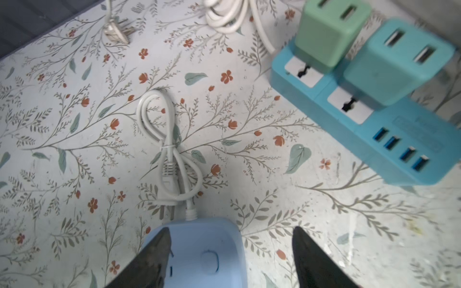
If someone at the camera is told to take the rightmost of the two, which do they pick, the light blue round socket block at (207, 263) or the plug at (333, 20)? the plug
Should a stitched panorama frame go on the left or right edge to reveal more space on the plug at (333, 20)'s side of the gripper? right
